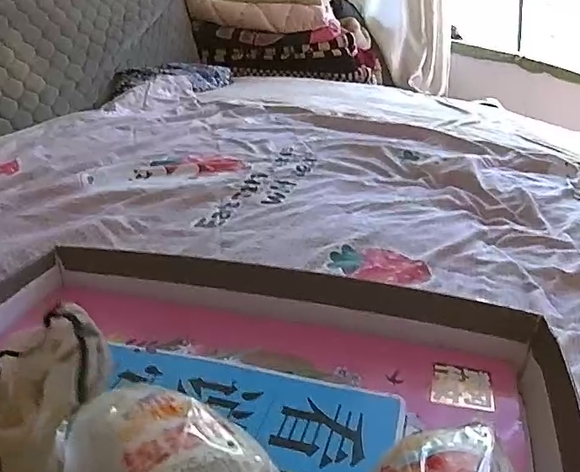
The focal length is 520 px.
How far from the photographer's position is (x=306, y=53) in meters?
1.788

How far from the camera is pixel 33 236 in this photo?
384 mm

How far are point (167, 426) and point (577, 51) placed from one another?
357.5cm

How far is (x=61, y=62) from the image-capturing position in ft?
3.546

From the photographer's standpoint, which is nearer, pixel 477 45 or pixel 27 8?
pixel 27 8

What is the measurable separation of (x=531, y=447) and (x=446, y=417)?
4.3 centimetres

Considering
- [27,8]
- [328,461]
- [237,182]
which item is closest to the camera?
[328,461]

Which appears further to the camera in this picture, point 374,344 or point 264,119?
point 264,119

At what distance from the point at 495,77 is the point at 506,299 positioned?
254.2 cm

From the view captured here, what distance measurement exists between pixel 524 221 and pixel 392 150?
0.707 feet

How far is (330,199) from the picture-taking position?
19.36 inches

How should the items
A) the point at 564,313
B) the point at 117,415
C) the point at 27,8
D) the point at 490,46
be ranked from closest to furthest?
the point at 117,415 → the point at 564,313 → the point at 27,8 → the point at 490,46

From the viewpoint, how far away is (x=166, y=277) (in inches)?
11.99

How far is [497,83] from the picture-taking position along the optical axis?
252.6 centimetres

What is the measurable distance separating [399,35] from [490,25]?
1.049 m

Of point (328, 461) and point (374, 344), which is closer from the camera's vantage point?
point (328, 461)

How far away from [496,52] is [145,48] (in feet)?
6.209

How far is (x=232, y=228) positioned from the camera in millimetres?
419

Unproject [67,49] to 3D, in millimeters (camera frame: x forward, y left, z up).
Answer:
(1105, 495, 474)

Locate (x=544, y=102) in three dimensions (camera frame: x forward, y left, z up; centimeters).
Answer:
(248.4, -136.1, 78.3)

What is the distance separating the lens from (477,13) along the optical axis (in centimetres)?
292.9

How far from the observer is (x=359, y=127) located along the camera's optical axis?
2.587 feet

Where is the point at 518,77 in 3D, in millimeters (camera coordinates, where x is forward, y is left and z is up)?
(2489, -1217, 896)
